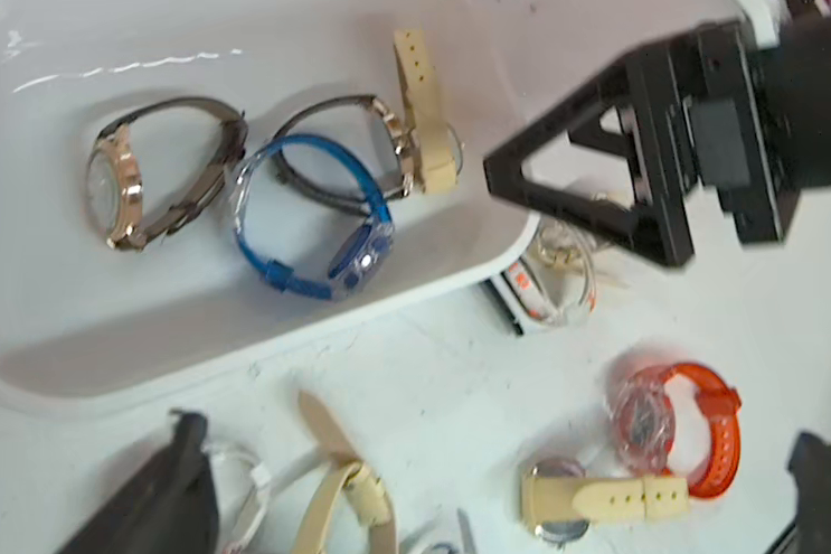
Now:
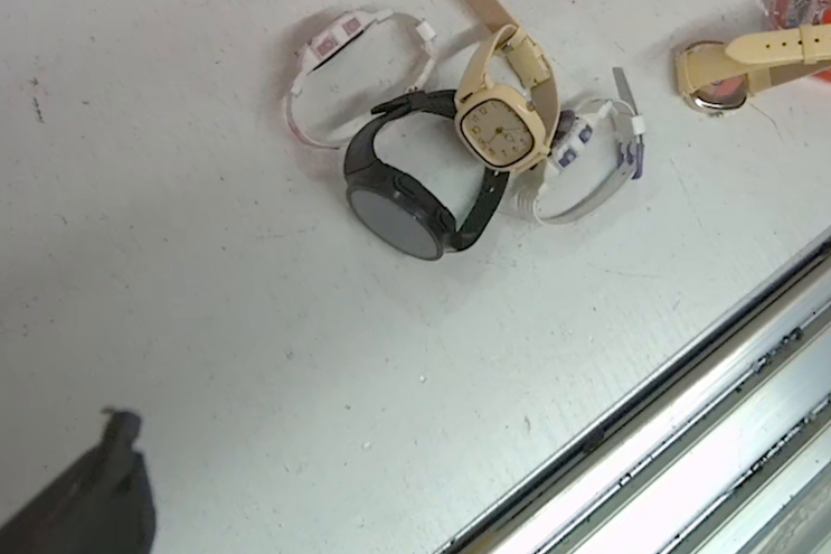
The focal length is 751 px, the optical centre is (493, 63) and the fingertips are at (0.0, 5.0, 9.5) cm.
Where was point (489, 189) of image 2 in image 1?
out of view
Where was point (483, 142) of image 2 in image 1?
out of view
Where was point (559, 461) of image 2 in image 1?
out of view
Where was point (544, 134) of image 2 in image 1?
out of view
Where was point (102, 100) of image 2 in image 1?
out of view
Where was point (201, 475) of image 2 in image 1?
out of view
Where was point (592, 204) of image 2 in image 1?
out of view
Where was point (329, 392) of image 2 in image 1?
out of view
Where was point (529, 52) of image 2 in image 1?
[371, 490]
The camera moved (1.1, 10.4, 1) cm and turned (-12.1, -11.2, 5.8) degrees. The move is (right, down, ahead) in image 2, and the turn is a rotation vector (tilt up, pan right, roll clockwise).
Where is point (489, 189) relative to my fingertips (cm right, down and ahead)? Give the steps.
Match in image 1: out of view, so can't triangulate
Estimated depth ≈ 31.3 cm
Right of the camera ≈ -0.2 cm
Down from the camera ≈ 4.9 cm
Offset = (right, down, depth) - fingertips = (-0.2, 4.9, 31.3) - (0.0, 5.0, 9.5) = (-0.2, -0.1, 21.8) cm
Is that point where the fingertips would close? no
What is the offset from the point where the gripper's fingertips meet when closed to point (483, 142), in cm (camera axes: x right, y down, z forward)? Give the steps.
Match in image 1: out of view, so can't triangulate
Estimated depth ≈ 30.8 cm
Right of the camera ≈ -0.4 cm
Down from the camera ≈ 3.0 cm
Offset = (right, down, depth) - fingertips = (-0.4, 3.0, 30.8) - (0.0, 5.0, 9.5) = (-0.4, -2.0, 21.3) cm
Is that point where the fingertips would close? no
